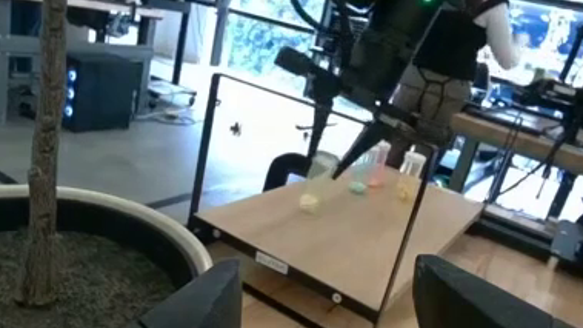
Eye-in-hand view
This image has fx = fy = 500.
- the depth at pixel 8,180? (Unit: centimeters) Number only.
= 226.8
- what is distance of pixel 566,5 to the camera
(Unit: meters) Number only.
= 3.610
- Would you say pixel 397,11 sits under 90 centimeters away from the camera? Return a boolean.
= True
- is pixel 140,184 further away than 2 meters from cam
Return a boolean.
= True
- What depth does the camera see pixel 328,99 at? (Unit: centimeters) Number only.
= 49.2
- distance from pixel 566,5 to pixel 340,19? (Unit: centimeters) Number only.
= 379.0
